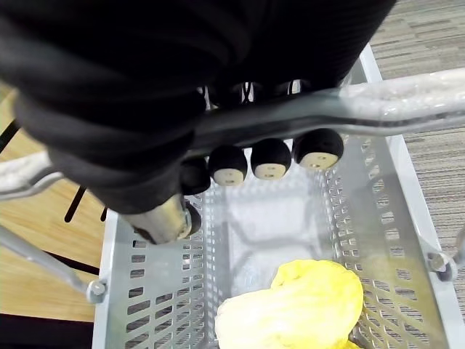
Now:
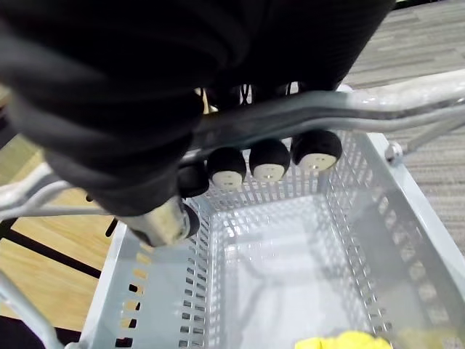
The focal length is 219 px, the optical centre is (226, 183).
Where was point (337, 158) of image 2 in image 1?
on the gripper
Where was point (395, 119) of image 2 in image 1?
on the gripper
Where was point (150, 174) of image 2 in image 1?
on the gripper
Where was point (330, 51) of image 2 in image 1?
on the gripper
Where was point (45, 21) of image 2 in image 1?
on the gripper
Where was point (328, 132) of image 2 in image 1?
on the gripper
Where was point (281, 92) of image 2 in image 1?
on the gripper
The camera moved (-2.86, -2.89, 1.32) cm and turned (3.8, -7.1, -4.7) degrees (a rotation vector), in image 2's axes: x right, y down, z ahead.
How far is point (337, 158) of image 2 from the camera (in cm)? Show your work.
Same point in image 1: it moves with the camera, so can't triangulate
Depth: about 8.8 cm
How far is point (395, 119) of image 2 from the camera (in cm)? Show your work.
Same point in image 1: it moves with the camera, so can't triangulate
Depth: about 7.6 cm
